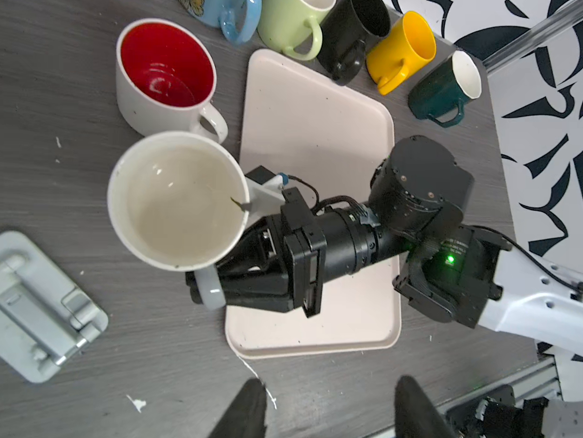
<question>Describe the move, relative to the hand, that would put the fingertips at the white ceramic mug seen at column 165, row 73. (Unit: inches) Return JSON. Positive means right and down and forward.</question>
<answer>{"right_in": -7.1, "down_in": -2.6, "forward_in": 12.8}</answer>
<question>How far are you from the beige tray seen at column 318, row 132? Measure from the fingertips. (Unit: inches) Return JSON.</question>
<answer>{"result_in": 16.6}</answer>
